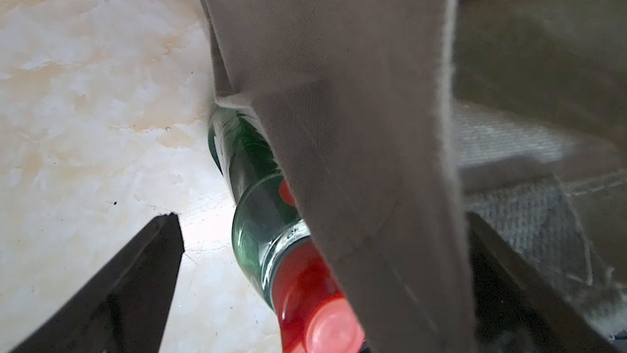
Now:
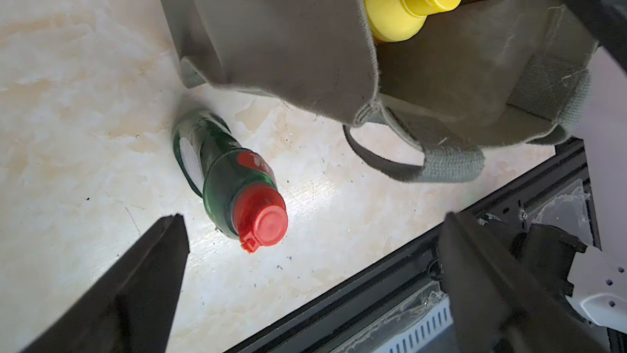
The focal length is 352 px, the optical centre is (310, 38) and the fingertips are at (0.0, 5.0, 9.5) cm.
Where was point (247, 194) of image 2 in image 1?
[295, 261]
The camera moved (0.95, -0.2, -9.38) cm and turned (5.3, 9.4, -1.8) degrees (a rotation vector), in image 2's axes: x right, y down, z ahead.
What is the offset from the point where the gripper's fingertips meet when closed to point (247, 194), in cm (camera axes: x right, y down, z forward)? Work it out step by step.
Same point in image 1: (295, 261)
Lens distortion: small
With the camera's turn undone = (295, 261) rotated by (-5.3, -9.4, 1.8) degrees = (225, 314)
Shift in y = 314 - 194 = 120 px
Pixels from centre = 314 - 38 = 276 px
Depth = (focal length * move down - pixels from centre * move ahead) / shift = (352 * (-0.2) - 276 * (-9.38)) / 120 = (-70.4 - (-2588.88)) / 120 = 2518.48 / 120 = 21.0 cm
Right of the camera ≈ -3.8 cm
Down from the camera ≈ 8.7 cm
Offset = (right, down, depth) - fingertips = (-3.8, 8.7, 21.0) - (0.0, 5.0, 9.5) = (-3.8, 3.7, 11.5) cm
Would closing now pinch that exact spot? no
